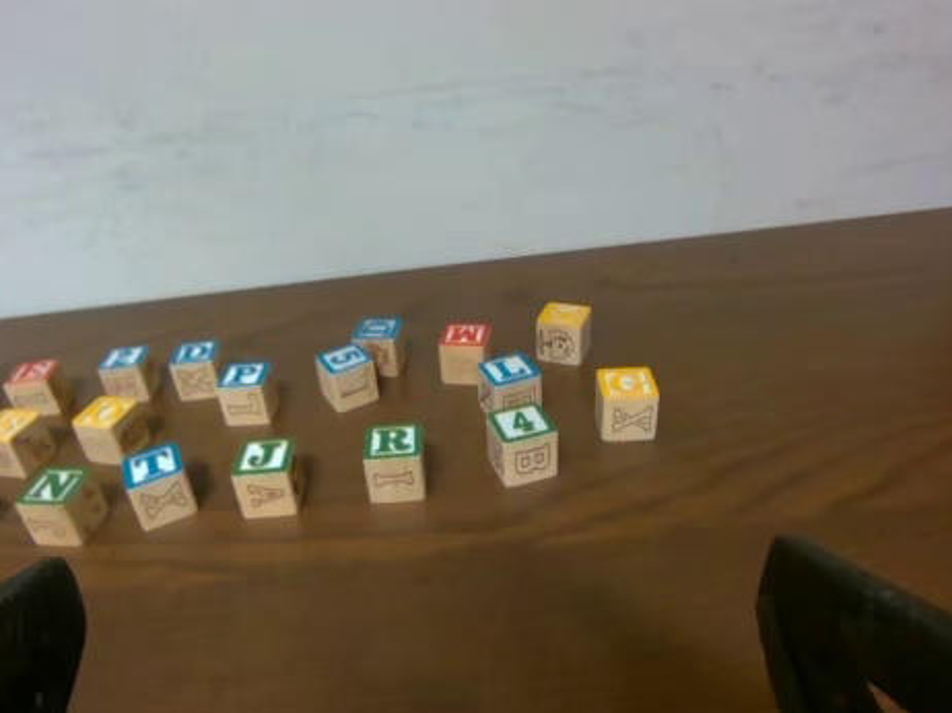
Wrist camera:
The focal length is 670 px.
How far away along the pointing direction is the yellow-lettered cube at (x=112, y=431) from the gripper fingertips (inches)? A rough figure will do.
11 inches
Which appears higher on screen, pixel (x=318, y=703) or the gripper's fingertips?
the gripper's fingertips
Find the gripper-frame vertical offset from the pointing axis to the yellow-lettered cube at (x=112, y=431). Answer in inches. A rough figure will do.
down: 5 inches
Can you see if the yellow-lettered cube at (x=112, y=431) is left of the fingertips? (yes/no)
yes
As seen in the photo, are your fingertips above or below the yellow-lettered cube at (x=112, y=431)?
below
